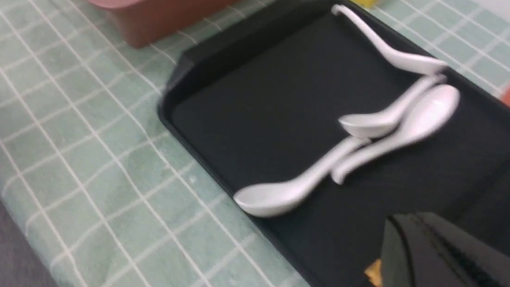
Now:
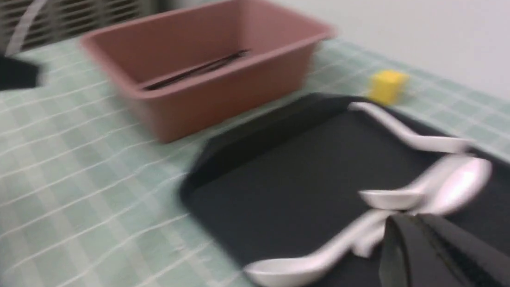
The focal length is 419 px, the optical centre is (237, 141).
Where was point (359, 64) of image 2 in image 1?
out of view
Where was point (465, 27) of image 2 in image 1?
out of view
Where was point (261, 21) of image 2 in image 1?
out of view
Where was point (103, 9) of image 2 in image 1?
out of view
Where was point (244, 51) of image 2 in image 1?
out of view
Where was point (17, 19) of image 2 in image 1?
out of view
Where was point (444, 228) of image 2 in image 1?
on the gripper
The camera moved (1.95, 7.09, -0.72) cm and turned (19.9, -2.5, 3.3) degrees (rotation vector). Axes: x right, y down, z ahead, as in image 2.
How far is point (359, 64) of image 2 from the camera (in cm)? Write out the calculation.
Same point in image 1: out of view, so can't triangulate
Estimated depth ≈ 64.4 cm
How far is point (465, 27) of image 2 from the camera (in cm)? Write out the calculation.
Same point in image 1: out of view, so can't triangulate
Estimated depth ≈ 57.8 cm
